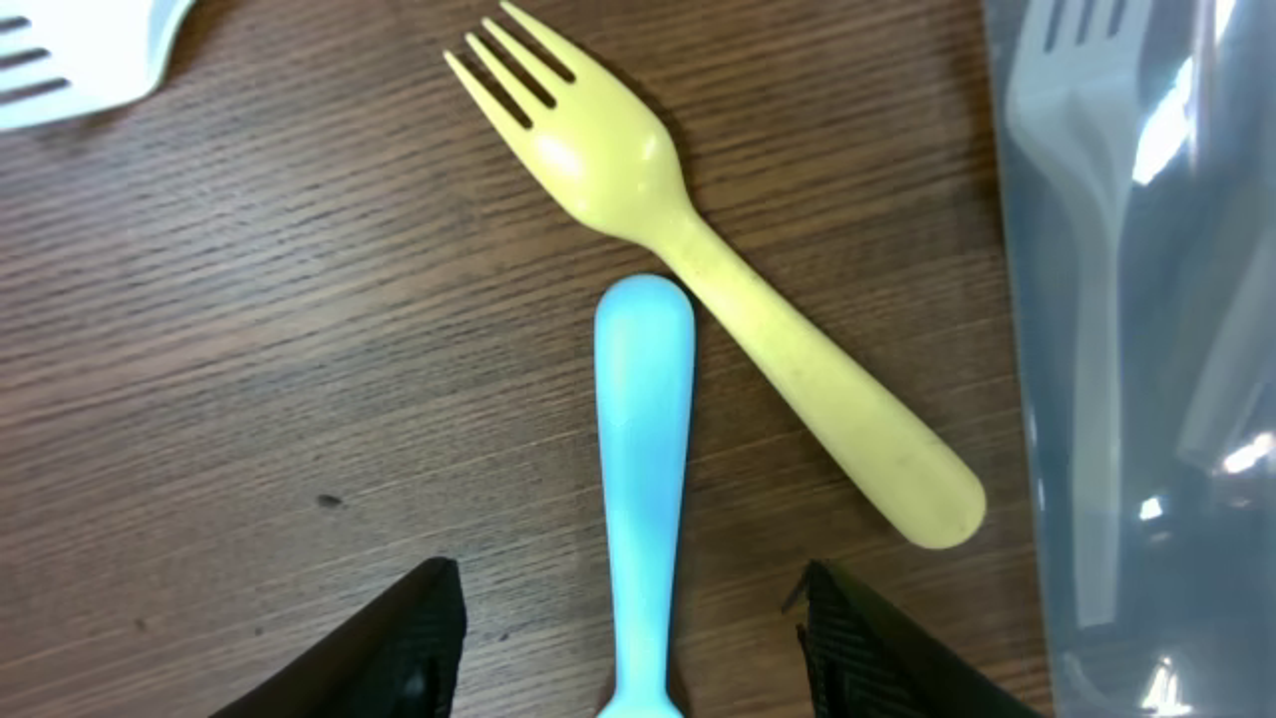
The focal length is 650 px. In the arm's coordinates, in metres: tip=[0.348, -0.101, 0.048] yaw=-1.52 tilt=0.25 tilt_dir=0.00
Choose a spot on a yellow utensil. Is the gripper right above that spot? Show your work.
Yellow utensil: pixel (595, 150)
Going straight down, the gripper lands at: (633, 456)
Error right in the picture ~ -0.009 m
Error up in the picture ~ 0.068 m
Picture right, in the arm's axes = (cos(yaw), sin(yaw)) = (cos(-1.52), sin(-1.52)) = (0.051, -0.999)
Picture up, in the arm's axes = (-sin(yaw), cos(yaw)) = (0.999, 0.051)
Move = error right * picture right + error up * picture up = -0.009 * (0.051, -0.999) + 0.068 * (0.999, 0.051) = (0.067, 0.012) m
Target = tip + move = (0.348, -0.101) + (0.067, 0.012) = (0.415, -0.089) m
Length of the move = sqrt(0.067**2 + 0.012**2) = 0.068 m
Lined up (within 0.02 m)? 0.068 >= 0.02, so no
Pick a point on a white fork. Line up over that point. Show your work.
White fork: pixel (86, 48)
Going straight down, the gripper lands at: (633, 456)
Error right in the picture ~ -0.114 m
Error up in the picture ~ 0.088 m
Picture right, in the arm's axes = (cos(yaw), sin(yaw)) = (cos(-1.52), sin(-1.52)) = (0.051, -0.999)
Picture up, in the arm's axes = (-sin(yaw), cos(yaw)) = (0.999, 0.051)
Move = error right * picture right + error up * picture up = -0.114 * (0.051, -0.999) + 0.088 * (0.999, 0.051) = (0.082, 0.118) m
Target = tip + move = (0.348, -0.101) + (0.082, 0.118) = (0.430, 0.017) m
Length of the move = sqrt(0.082**2 + 0.118**2) = 0.144 m
Lined up already (within 0.02 m)? 0.144 >= 0.02, so no
